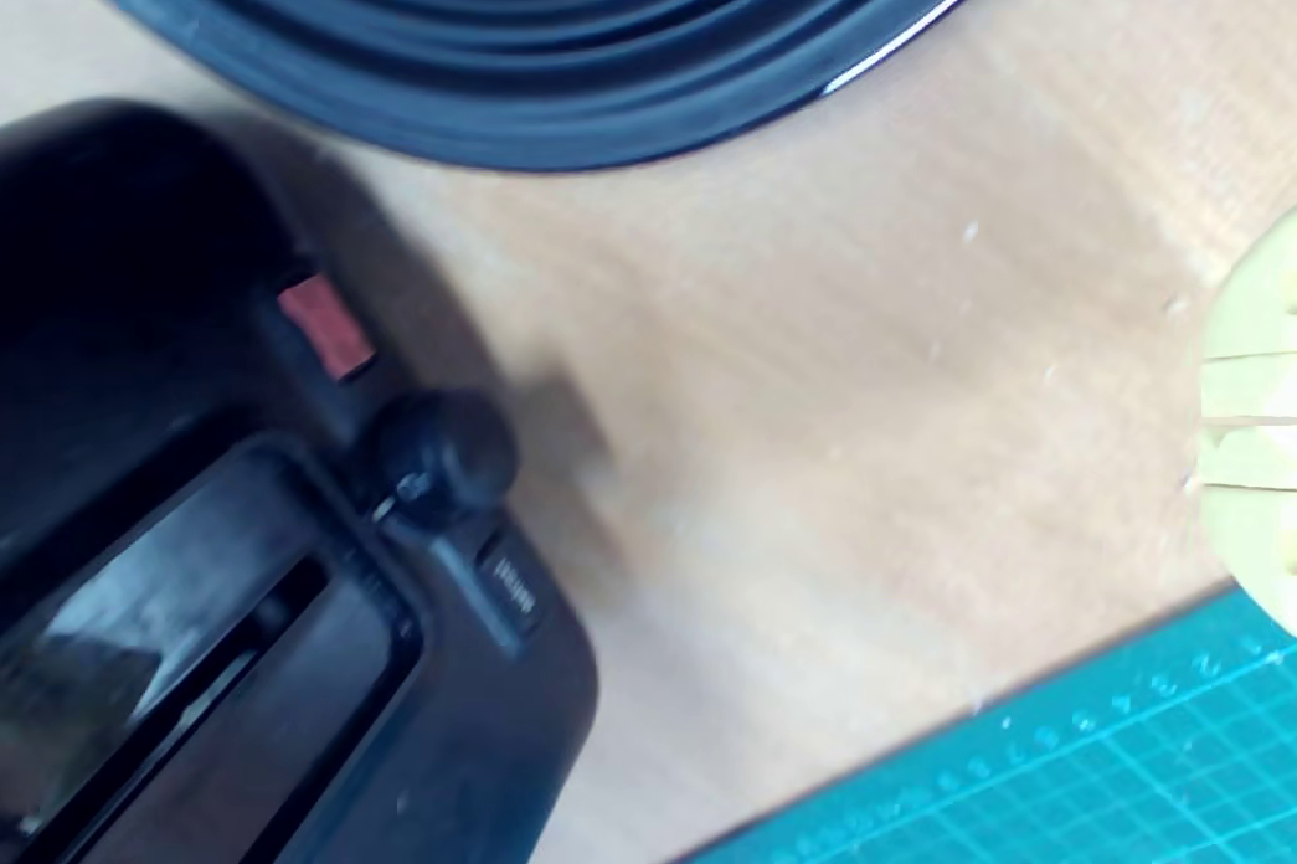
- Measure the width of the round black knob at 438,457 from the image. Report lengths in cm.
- 3.8 centimetres
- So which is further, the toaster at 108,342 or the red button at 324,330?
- the red button
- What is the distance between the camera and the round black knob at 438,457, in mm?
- 240 millimetres
